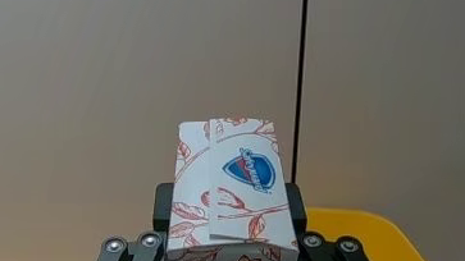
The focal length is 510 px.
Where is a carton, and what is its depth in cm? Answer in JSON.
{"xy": [229, 206], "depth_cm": 14.6}
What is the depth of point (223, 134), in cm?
16.7
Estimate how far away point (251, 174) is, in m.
0.154
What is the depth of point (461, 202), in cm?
44.7
